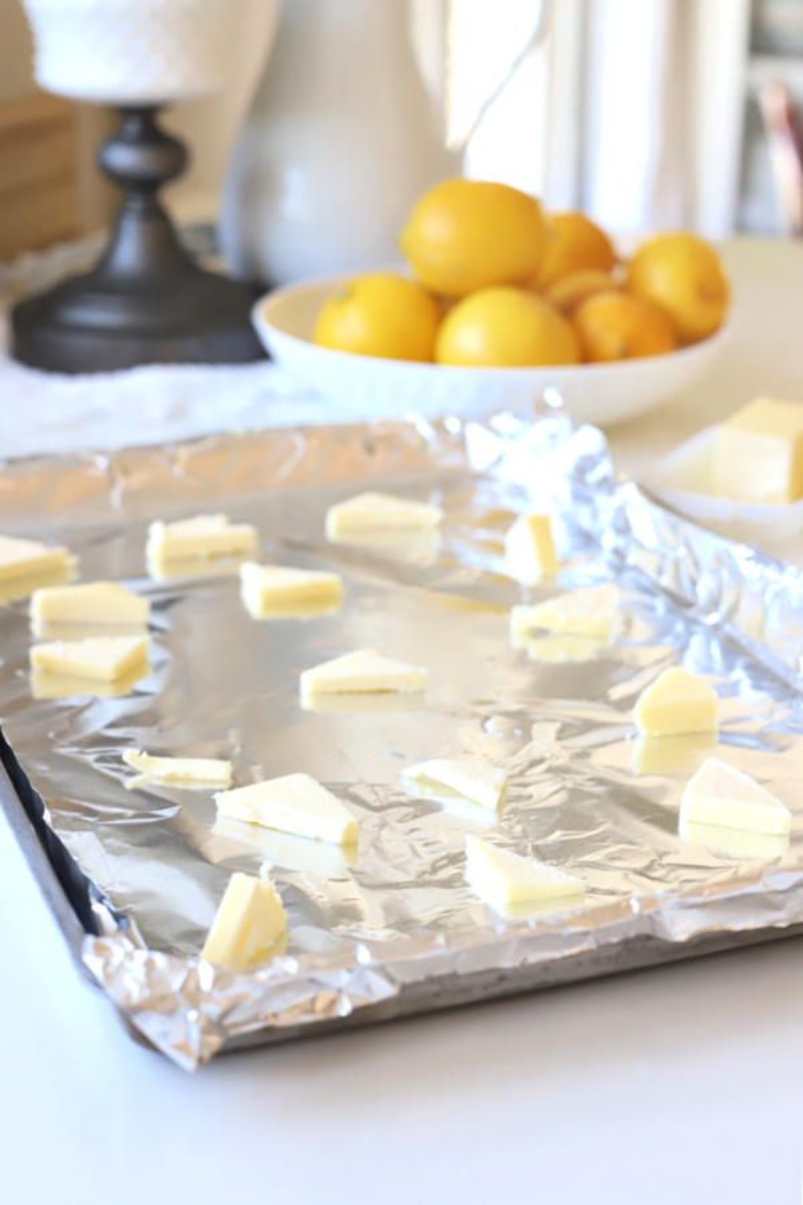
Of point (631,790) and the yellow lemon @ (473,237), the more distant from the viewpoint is the yellow lemon @ (473,237).
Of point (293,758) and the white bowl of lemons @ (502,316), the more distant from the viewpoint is the white bowl of lemons @ (502,316).
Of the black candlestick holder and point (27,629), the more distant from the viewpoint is the black candlestick holder.
